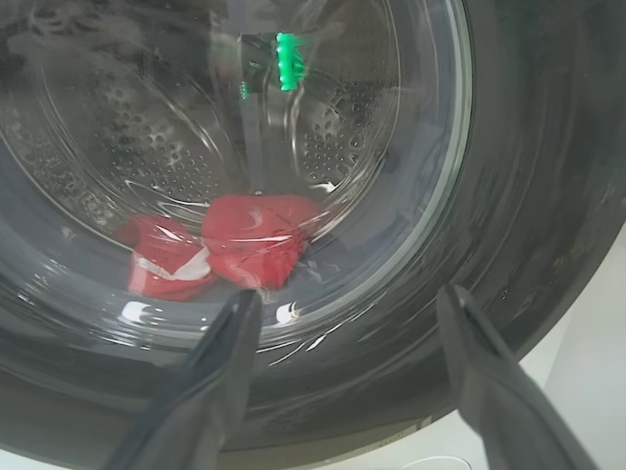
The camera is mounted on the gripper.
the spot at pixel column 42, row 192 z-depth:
360 millimeters
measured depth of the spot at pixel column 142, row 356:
317 millimeters
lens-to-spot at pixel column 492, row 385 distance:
69 millimeters
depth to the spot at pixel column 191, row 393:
76 millimeters
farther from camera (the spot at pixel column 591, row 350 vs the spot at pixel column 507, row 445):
the spot at pixel column 591, row 350
